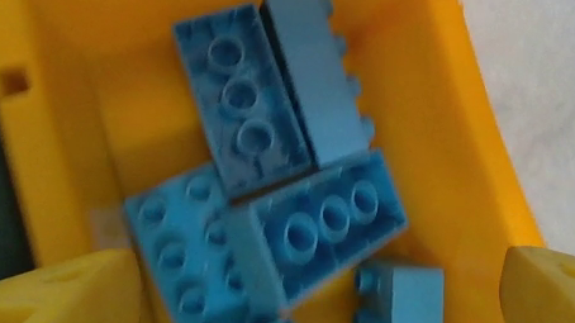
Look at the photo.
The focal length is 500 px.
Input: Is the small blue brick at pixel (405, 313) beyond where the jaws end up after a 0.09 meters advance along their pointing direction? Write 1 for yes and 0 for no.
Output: 0
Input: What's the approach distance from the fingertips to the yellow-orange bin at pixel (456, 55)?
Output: 0.065 meters.
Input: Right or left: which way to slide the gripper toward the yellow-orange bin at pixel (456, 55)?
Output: Right.
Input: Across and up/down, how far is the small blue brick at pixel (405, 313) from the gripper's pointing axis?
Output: Right: 0.030 meters; down: 0.070 meters.
